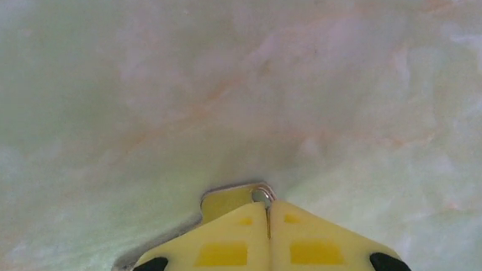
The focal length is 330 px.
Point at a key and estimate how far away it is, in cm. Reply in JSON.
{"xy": [230, 200], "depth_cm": 9.7}
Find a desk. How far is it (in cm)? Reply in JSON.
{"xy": [327, 15], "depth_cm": 9.5}
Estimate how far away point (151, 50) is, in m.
0.085
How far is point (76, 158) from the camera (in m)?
0.085
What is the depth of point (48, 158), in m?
0.084
